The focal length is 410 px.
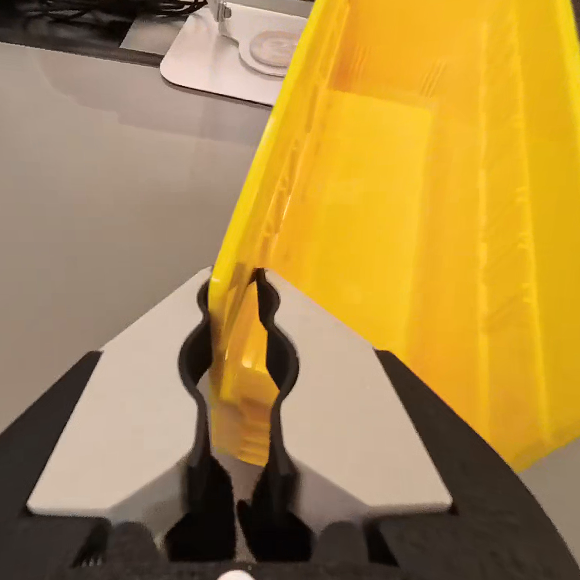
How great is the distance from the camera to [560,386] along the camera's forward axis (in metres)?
0.128

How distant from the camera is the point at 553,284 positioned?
0.147 meters

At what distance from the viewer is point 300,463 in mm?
69

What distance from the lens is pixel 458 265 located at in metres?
0.215

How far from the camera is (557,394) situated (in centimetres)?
12.9

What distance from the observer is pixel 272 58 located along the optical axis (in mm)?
453

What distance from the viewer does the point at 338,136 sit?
0.305 metres

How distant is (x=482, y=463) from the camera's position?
0.073 metres

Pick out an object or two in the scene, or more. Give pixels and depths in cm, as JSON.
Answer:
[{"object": "bins", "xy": [438, 194], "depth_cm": 27.0}]

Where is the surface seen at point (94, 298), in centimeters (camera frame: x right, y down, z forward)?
(-14.5, 0.7, 28.8)

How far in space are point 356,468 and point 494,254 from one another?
5.80 inches

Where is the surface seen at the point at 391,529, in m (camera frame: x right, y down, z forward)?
(0.014, 0.036, 0.061)

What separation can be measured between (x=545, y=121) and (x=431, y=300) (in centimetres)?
9.0

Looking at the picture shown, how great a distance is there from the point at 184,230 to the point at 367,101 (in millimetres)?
170
